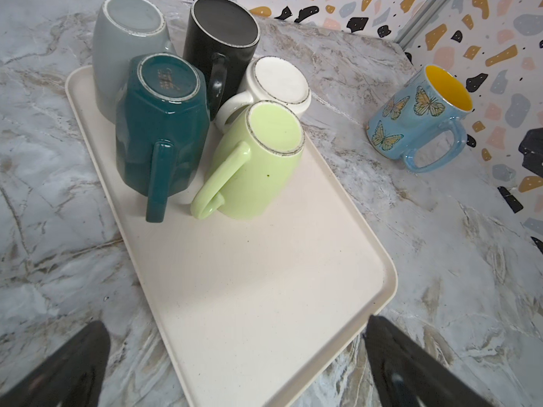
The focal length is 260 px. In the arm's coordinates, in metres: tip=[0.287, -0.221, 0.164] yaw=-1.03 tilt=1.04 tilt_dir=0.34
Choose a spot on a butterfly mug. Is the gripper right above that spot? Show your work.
Butterfly mug: at (425, 110)
Where the gripper would land: (179, 343)
Error right in the picture ≈ 0.286 m
Error up in the picture ≈ 0.256 m
Picture right, in the arm's axes = (cos(yaw), sin(yaw)) = (cos(-1.03), sin(-1.03)) = (0.515, -0.857)
Picture up, in the arm's axes = (-sin(yaw), cos(yaw)) = (0.857, 0.515)
Move = error right * picture right + error up * picture up = 0.286 * (0.515, -0.857) + 0.256 * (0.857, 0.515) = (0.367, -0.113) m
Goal = tip + move = (0.287, -0.221) + (0.367, -0.113) = (0.654, -0.334) m
Distance to move = sqrt(0.367^2 + (-0.113)^2) = 0.384 m
Lined up (within 0.02 m)? 0.384 >= 0.02, so no
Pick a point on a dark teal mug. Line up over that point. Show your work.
Dark teal mug: at (162, 115)
Where the gripper would land: (179, 343)
Error right in the picture ≈ -0.042 m
Error up in the picture ≈ 0.130 m
Picture right, in the arm's axes = (cos(yaw), sin(yaw)) = (cos(-1.03), sin(-1.03)) = (0.515, -0.857)
Picture up, in the arm's axes = (-sin(yaw), cos(yaw)) = (0.857, 0.515)
Move = error right * picture right + error up * picture up = -0.042 * (0.515, -0.857) + 0.130 * (0.857, 0.515) = (0.090, 0.103) m
Goal = tip + move = (0.287, -0.221) + (0.090, 0.103) = (0.377, -0.118) m
Distance to move = sqrt(0.090^2 + 0.103^2) = 0.137 m
Lined up before moving (within 0.02 m)? 0.137 >= 0.02, so no
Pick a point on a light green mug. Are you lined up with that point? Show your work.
Light green mug: at (257, 153)
Where the gripper would land: (179, 343)
Error right in the picture ≈ 0.035 m
Error up in the picture ≈ 0.124 m
Picture right, in the arm's axes = (cos(yaw), sin(yaw)) = (cos(-1.03), sin(-1.03)) = (0.515, -0.857)
Picture up, in the arm's axes = (-sin(yaw), cos(yaw)) = (0.857, 0.515)
Move = error right * picture right + error up * picture up = 0.035 * (0.515, -0.857) + 0.124 * (0.857, 0.515) = (0.124, 0.034) m
Goal = tip + move = (0.287, -0.221) + (0.124, 0.034) = (0.411, -0.187) m
Distance to move = sqrt(0.124^2 + 0.034^2) = 0.129 m
Lined up (within 0.02 m)? 0.129 >= 0.02, so no
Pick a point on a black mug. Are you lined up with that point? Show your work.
Black mug: at (221, 39)
Where the gripper would land: (179, 343)
Error right in the picture ≈ -0.001 m
Error up in the picture ≈ 0.245 m
Picture right, in the arm's axes = (cos(yaw), sin(yaw)) = (cos(-1.03), sin(-1.03)) = (0.515, -0.857)
Picture up, in the arm's axes = (-sin(yaw), cos(yaw)) = (0.857, 0.515)
Move = error right * picture right + error up * picture up = -0.001 * (0.515, -0.857) + 0.245 * (0.857, 0.515) = (0.209, 0.127) m
Goal = tip + move = (0.287, -0.221) + (0.209, 0.127) = (0.496, -0.094) m
Distance to move = sqrt(0.209^2 + 0.127^2) = 0.245 m
Lined up (within 0.02 m)? 0.245 >= 0.02, so no
